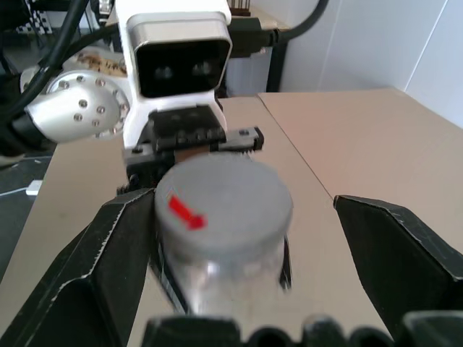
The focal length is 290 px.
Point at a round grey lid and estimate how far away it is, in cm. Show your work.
Location: (240, 198)
Edges: (155, 207), (291, 207)
Size in pixels = 291 − 155 = 136 px
True size ≈ 4.5 cm
Depth = focal length × true size ÷ size in pixels = 290 × 4.5 ÷ 136 = 9.6 cm
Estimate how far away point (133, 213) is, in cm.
7.8
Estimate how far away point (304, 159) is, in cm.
47.6
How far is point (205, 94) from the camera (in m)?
0.15
